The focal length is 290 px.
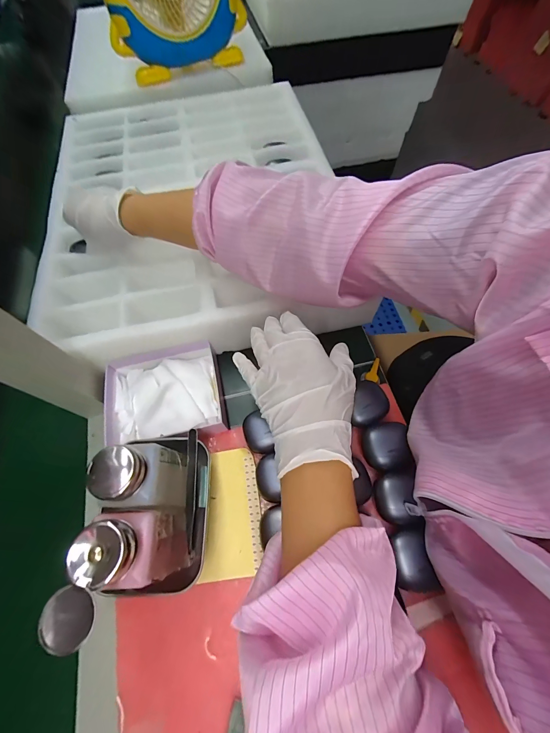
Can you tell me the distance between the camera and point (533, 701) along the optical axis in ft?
0.461

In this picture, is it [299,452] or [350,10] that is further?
[350,10]

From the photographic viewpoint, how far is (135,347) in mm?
358

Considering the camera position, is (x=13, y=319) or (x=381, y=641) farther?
(x=13, y=319)

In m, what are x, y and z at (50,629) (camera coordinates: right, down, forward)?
(-0.133, 0.156, 0.175)

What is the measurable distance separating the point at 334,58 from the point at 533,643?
3.751 feet

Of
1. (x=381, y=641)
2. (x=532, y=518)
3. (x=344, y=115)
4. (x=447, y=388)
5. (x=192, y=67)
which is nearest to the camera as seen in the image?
(x=381, y=641)

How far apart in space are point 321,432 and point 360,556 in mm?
74

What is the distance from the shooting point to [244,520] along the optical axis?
0.313 meters

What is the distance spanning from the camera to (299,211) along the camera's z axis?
0.828ft

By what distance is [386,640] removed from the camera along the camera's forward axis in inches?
5.51

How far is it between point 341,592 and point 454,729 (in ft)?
0.329

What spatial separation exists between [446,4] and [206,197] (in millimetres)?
1046

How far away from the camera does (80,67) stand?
85.4 centimetres

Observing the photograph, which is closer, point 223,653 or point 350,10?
point 223,653

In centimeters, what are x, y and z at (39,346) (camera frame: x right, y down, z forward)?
(-22.3, -1.9, 27.9)

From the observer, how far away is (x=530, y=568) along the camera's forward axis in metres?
0.134

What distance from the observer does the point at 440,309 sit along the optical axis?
236mm

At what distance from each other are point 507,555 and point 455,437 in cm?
12.6

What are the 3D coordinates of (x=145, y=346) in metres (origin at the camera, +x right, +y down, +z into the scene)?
(-0.159, -0.024, 0.361)

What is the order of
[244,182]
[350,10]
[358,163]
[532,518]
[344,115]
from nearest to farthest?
[532,518] → [244,182] → [350,10] → [344,115] → [358,163]

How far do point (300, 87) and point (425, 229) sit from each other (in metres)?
0.915

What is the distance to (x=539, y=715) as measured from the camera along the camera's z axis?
0.136 m
